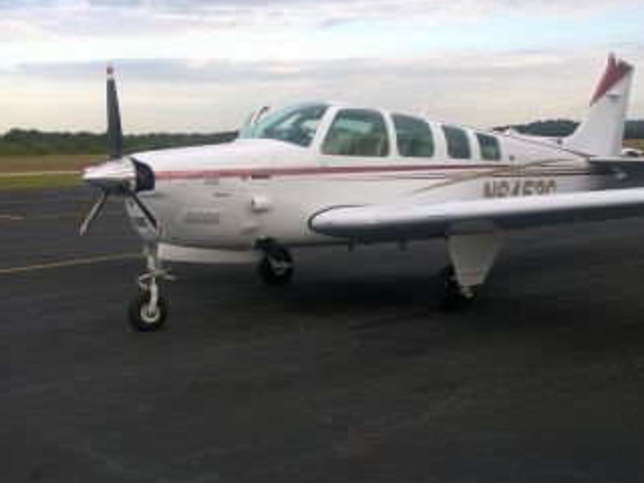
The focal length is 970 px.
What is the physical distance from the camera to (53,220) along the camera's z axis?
75.4ft

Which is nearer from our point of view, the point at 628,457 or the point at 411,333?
the point at 628,457

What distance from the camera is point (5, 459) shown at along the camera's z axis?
6.03 meters

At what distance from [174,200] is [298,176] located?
4.86 ft

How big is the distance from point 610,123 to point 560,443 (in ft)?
35.2

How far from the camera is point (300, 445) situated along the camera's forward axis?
19.9 feet

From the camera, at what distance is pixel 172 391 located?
746cm

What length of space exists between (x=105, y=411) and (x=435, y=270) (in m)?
7.37

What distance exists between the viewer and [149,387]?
7.61m

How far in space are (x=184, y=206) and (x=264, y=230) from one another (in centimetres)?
101

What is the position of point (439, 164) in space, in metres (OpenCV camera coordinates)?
(1.46, -0.96, 11.88)

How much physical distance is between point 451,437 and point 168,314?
481 cm

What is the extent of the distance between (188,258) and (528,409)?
493cm

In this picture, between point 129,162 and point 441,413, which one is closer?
point 441,413

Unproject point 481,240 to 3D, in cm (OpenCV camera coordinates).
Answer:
(175, -1, 1046)

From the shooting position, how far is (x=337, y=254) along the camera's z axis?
15.7 metres

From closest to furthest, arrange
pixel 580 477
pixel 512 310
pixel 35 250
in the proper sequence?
1. pixel 580 477
2. pixel 512 310
3. pixel 35 250

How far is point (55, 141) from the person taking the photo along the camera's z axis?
79382 mm

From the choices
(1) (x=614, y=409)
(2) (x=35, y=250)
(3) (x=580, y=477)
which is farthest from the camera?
(2) (x=35, y=250)

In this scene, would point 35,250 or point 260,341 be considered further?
point 35,250

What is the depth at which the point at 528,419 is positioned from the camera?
6.45 metres

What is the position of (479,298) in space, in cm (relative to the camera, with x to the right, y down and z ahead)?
(186, 68, 1131)

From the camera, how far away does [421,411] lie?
671cm
